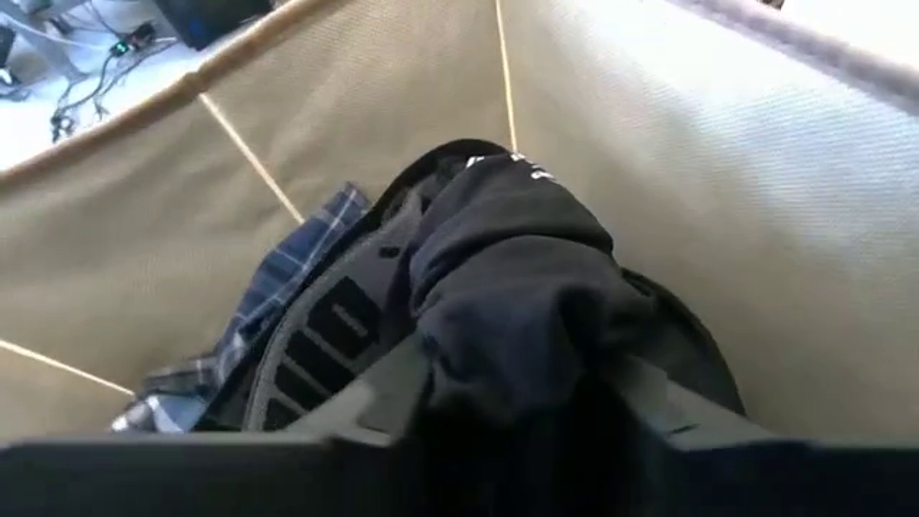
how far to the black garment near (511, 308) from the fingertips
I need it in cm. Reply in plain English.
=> Approximately 3.5 cm.
